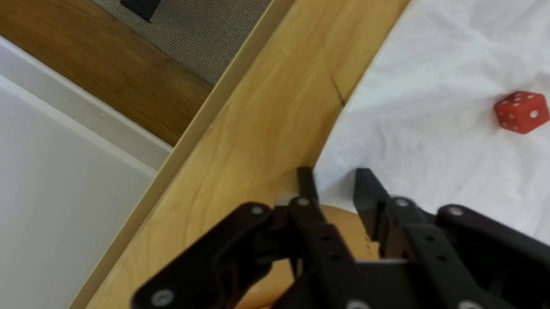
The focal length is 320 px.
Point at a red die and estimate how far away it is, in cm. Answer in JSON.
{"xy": [522, 112], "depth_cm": 15.1}
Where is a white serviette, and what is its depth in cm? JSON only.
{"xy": [430, 145], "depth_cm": 16.8}
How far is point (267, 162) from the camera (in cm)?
16.7
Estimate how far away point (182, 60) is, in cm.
88.5
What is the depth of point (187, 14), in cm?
84.3
